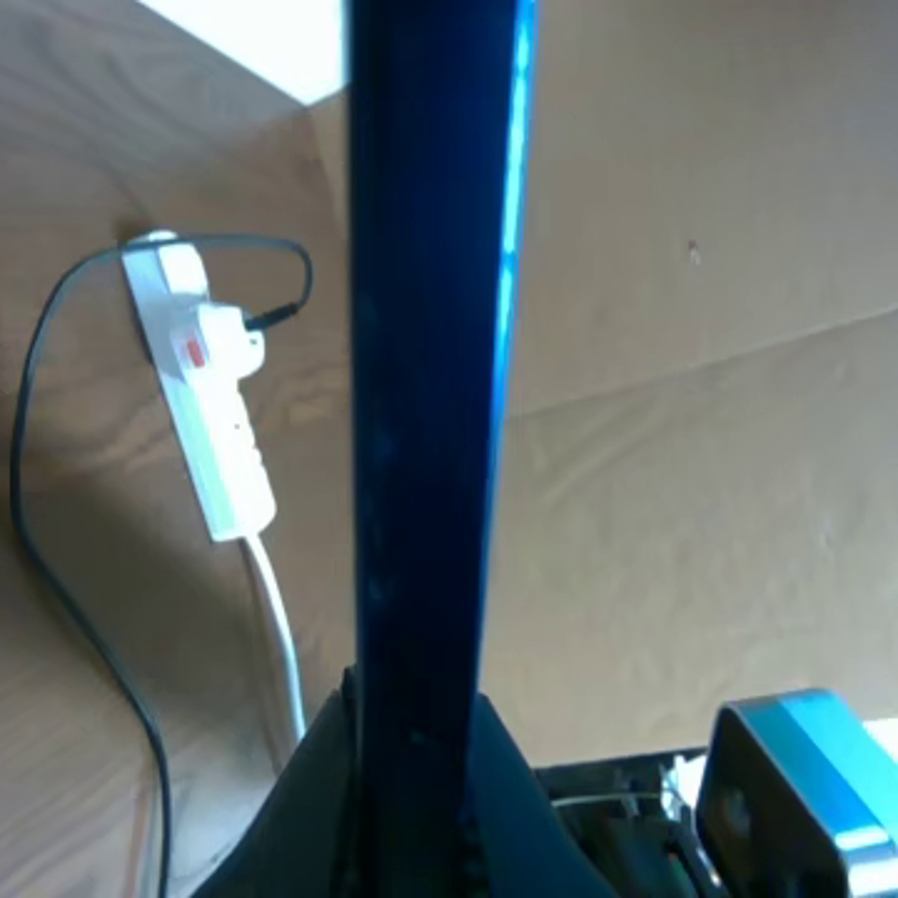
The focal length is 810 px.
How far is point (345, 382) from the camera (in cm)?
85.9
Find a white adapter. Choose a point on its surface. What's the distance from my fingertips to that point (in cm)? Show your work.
Where the fingertips would meet: pixel (408, 737), depth: about 9.5 cm
White adapter: pixel (205, 350), depth: about 50.6 cm
Ahead = object depth - fingertip depth = 50.6 - 9.5 = 41.1 cm
Right of the fingertips: about -13.1 cm
Down from the fingertips: about -9.6 cm
Total distance = sqrt(ahead^2 + right^2 + down^2) = sqrt(41.1^2 + (-13.1)^2 + (-9.6)^2) = 44.2 cm
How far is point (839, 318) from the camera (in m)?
0.790
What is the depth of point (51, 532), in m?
0.413
